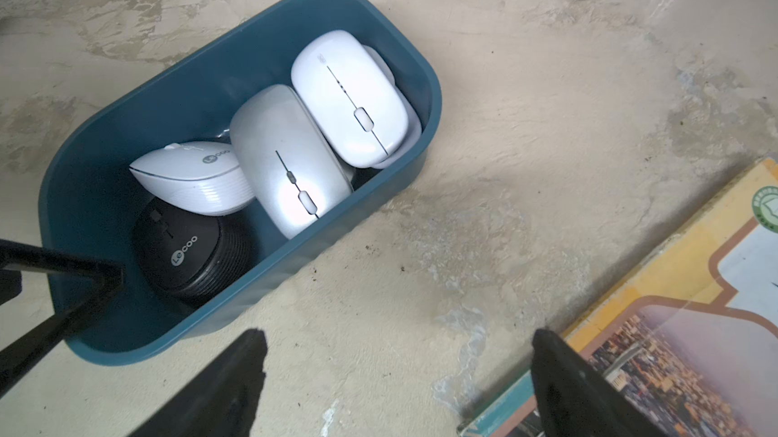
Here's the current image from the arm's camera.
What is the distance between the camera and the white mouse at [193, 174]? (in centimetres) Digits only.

20.3

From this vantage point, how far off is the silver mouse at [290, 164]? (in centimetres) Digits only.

20.0

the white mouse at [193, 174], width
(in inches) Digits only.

2.3

